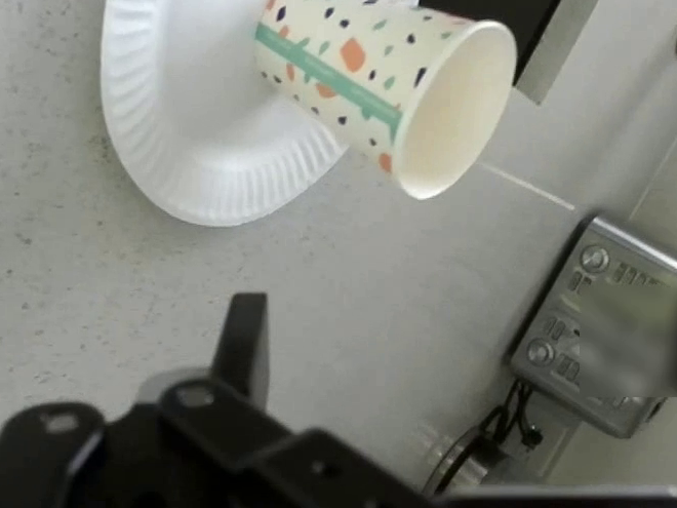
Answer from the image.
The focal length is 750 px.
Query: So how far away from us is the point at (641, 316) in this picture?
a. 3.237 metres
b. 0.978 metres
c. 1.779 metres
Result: b. 0.978 metres
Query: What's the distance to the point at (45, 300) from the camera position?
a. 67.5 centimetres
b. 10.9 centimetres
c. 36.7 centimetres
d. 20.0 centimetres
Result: c. 36.7 centimetres
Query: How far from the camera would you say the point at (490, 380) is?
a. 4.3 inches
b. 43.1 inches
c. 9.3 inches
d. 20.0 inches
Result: b. 43.1 inches
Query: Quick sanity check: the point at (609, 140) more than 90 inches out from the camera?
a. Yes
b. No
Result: b. No
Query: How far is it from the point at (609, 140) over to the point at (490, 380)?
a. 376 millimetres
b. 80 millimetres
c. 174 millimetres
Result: a. 376 millimetres
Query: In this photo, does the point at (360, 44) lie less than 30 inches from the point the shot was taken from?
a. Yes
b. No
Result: a. Yes
